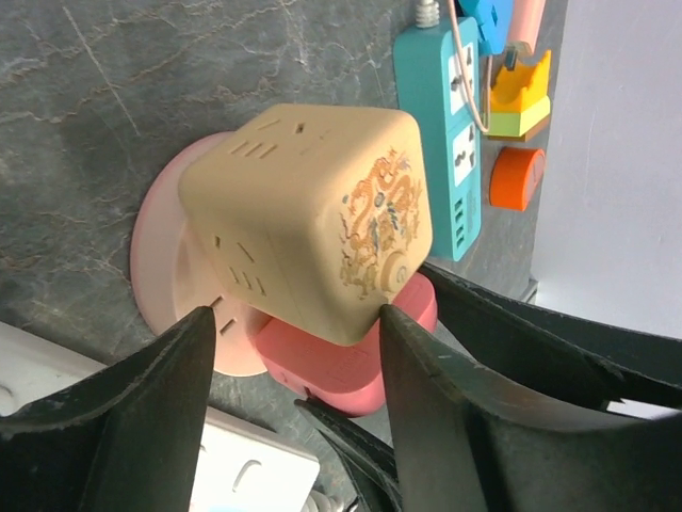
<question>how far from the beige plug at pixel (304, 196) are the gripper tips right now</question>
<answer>~51 millimeters</answer>
